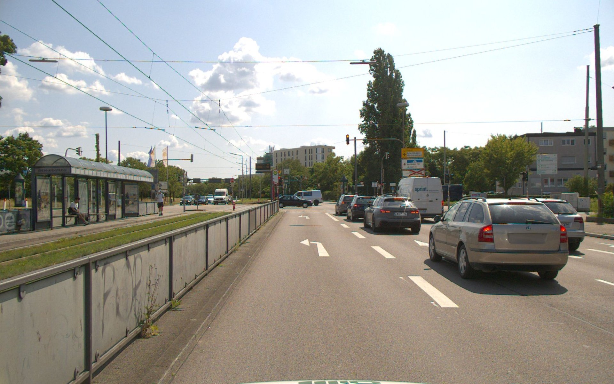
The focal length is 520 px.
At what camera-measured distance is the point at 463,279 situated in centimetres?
949

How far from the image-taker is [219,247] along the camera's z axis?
10330mm

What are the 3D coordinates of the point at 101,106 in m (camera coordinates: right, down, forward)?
(-26.17, -9.71, 64.17)

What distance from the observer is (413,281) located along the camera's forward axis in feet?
30.2

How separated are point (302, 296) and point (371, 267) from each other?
341 centimetres

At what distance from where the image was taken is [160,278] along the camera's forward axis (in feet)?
19.2

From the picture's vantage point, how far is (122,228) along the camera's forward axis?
2293cm

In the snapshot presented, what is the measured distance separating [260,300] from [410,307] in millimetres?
2156

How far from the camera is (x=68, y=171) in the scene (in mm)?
21884

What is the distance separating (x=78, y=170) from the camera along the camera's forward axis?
22.6 m

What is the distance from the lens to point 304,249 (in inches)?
562

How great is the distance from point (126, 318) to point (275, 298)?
3.13 m

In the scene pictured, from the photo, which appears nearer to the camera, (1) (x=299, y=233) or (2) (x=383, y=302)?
(2) (x=383, y=302)

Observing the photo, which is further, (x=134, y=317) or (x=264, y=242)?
(x=264, y=242)

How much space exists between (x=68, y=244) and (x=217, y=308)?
11.9 m

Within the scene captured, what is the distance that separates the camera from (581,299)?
25.3ft

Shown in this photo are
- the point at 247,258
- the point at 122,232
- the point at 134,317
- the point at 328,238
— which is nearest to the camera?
the point at 134,317

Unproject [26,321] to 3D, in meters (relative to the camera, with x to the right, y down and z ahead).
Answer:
(-1.64, 0.73, 2.97)

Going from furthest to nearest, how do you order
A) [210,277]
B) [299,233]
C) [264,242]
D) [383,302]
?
[299,233] → [264,242] → [210,277] → [383,302]

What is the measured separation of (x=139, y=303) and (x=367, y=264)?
7.07m

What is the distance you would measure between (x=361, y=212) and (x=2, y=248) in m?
18.6

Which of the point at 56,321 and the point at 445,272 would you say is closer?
the point at 56,321

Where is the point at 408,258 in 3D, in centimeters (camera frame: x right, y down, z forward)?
(230, 158, 1232)
